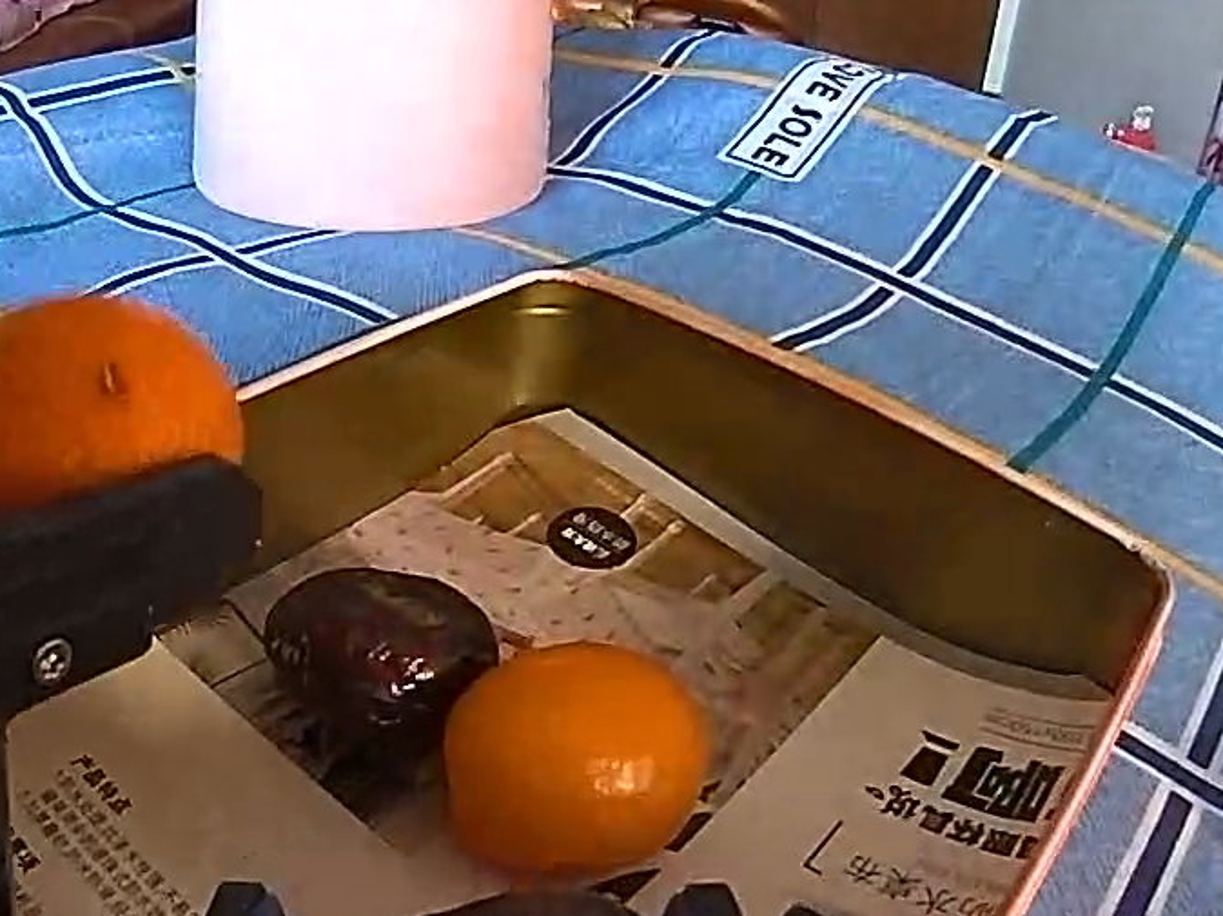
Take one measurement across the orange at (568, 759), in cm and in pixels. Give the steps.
Actual size: about 3.8 cm
Opposite edges: (447, 773), (708, 744)
Apparent size = sqrt((708 - 447)^2 + (773 - 744)^2) = 263 px
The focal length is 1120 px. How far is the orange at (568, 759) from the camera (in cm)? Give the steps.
Depth = focal length * actual size / apparent size = 1120 * 3.8 / 263 = 16.2 cm
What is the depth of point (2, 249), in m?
0.350
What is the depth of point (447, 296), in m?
0.326
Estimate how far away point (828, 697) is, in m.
0.204
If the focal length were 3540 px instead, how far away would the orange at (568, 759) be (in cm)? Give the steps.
Depth = focal length * actual size / apparent size = 3540 * 3.8 / 263 = 51.1 cm
